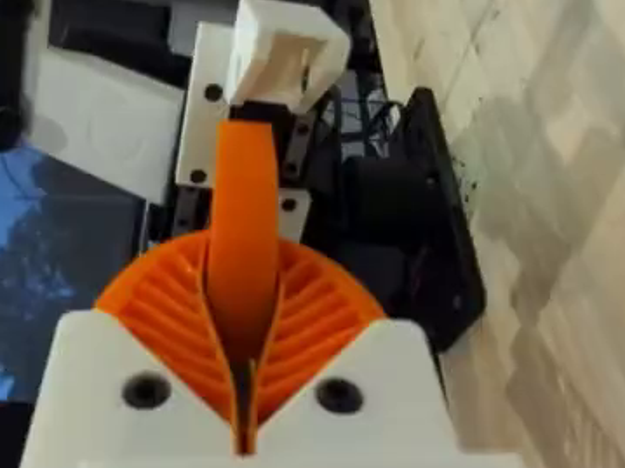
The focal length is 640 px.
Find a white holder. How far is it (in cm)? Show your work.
Position in the image: (281, 51)
Edge pixels: (281, 104), (296, 4)
Apparent size = sqrt((296 - 281)^2 + (104 - 4)^2) = 101 px
Actual size ≈ 3.9 cm
Distance from the camera = focal length * actual size / apparent size = 640 * 3.9 / 101 = 24.7 cm
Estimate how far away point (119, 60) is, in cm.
35.2
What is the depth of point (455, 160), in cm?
44.8
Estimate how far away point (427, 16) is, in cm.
53.3
